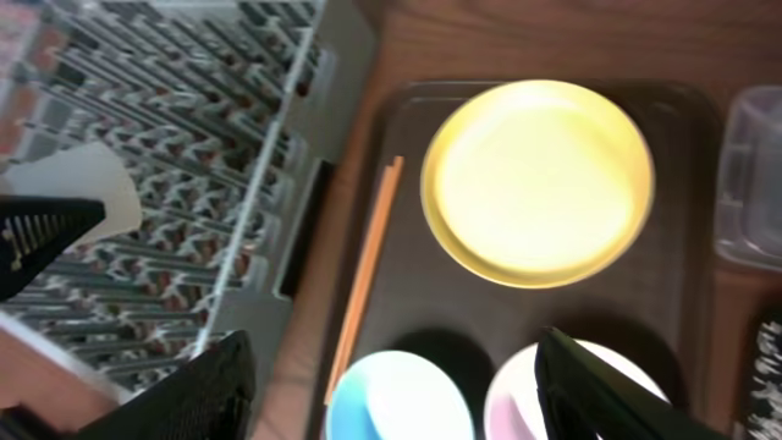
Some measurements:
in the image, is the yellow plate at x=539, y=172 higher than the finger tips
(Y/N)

Y.

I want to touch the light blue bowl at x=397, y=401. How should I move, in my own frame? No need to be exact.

Right 8 millimeters, down 226 millimeters and forward 182 millimeters.

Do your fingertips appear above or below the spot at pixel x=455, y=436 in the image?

Above.

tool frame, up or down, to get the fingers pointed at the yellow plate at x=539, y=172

Down.

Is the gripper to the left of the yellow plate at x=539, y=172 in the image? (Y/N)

Y.

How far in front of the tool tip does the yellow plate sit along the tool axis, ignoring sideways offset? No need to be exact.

270 millimeters.

